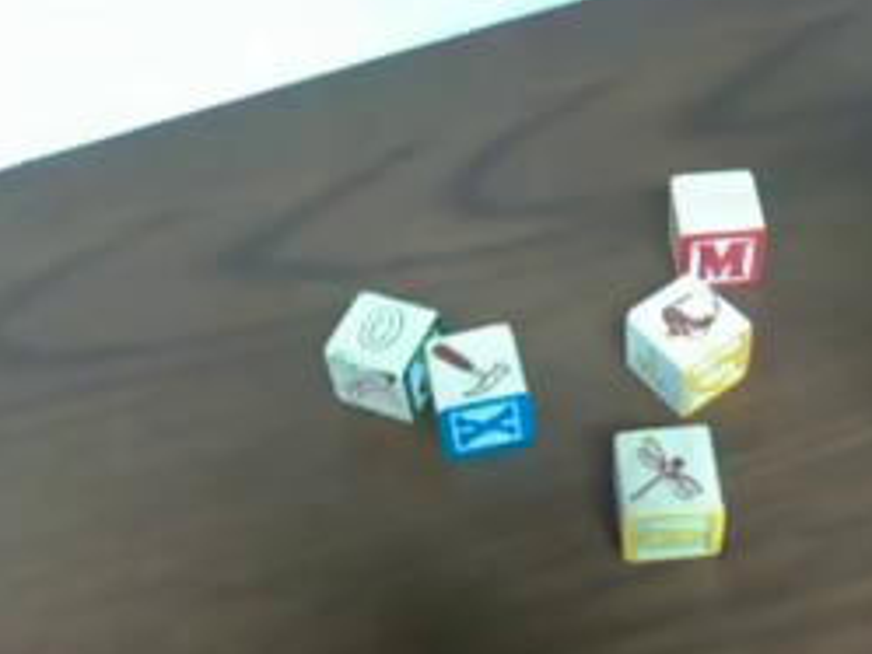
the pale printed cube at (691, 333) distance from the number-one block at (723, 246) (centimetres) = 4.6
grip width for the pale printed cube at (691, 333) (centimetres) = 3.9
